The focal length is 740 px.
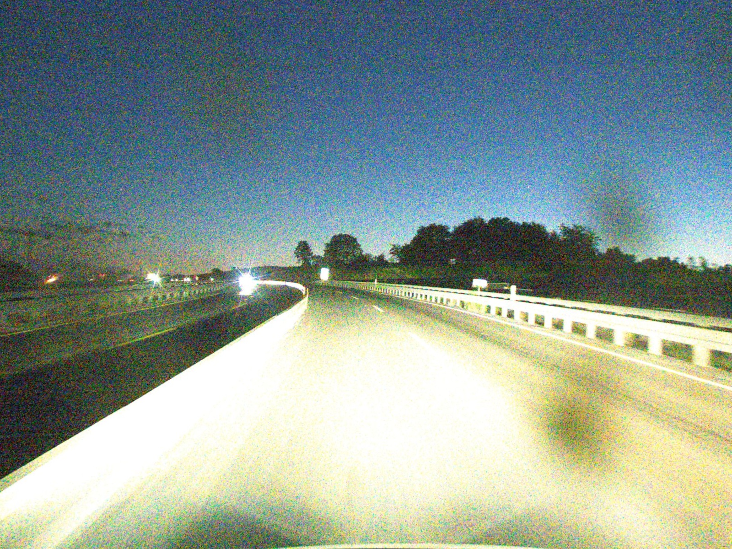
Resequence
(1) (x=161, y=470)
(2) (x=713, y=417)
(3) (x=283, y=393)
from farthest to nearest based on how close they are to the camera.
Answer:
(3) (x=283, y=393), (2) (x=713, y=417), (1) (x=161, y=470)

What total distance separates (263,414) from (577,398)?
13.3ft

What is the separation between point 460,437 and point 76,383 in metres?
5.79

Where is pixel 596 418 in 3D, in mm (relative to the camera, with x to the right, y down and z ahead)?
(2487, 1485, 7928)

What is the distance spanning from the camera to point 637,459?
6.17 metres

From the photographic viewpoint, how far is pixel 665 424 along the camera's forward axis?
25.0 ft

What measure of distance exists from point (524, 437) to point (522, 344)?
976 centimetres

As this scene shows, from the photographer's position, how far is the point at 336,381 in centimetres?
1062

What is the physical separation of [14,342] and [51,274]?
338 inches

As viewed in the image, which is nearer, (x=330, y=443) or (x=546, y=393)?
(x=330, y=443)

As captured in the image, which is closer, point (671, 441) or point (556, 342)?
point (671, 441)

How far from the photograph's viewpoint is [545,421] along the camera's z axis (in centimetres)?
777

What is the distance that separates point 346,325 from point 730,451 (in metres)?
15.9

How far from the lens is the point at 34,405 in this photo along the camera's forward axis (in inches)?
334

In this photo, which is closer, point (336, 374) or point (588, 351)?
point (336, 374)

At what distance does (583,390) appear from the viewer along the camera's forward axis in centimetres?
990

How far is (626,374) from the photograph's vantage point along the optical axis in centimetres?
1169

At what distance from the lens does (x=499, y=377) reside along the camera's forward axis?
37.4ft

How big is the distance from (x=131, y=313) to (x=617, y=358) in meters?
19.0

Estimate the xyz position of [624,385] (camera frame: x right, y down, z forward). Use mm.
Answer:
(3656, 1499, 10401)

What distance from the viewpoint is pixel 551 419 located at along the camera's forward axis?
7.95 meters

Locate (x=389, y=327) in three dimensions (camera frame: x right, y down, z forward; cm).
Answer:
(69, 147, 2164)

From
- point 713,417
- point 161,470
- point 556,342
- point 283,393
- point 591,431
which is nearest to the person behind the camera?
point 161,470
